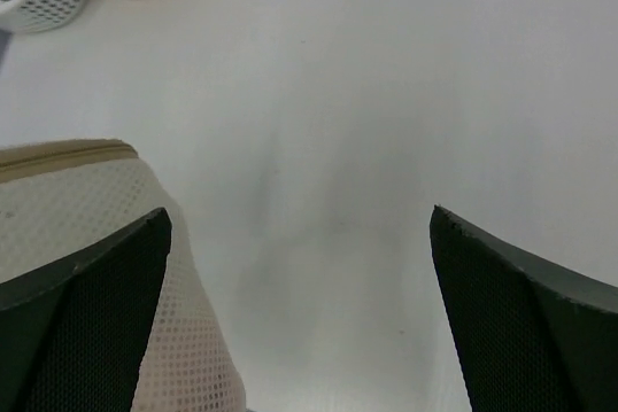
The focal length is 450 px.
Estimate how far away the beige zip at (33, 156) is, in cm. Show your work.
Real span ~ 1.2 cm
Edge pixels: (31, 145), (37, 174)
Apparent span = sqrt((37 - 31)**2 + (174 - 145)**2) = 30 px
Depth = focal length * real span / apparent span = 450 * 1.2 / 30 = 18.0 cm
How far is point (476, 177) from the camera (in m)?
0.350
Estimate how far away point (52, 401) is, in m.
0.080
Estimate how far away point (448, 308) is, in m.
0.131
